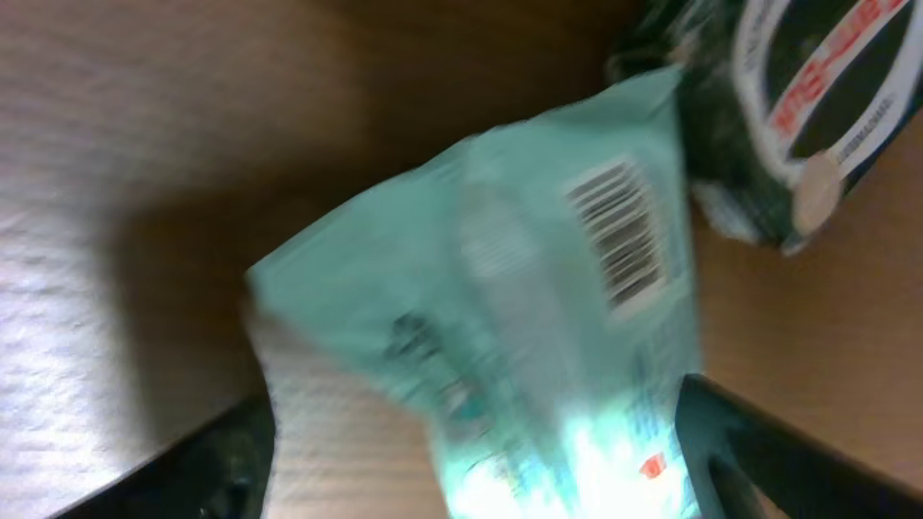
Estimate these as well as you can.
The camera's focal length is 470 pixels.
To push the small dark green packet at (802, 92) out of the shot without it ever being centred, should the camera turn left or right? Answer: left
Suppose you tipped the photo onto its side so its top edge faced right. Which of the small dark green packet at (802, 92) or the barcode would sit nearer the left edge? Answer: the barcode
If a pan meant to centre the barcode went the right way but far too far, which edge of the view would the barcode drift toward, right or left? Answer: left
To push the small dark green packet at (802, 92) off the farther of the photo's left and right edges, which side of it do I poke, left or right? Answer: right
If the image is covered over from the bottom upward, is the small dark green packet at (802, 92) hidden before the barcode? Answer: no
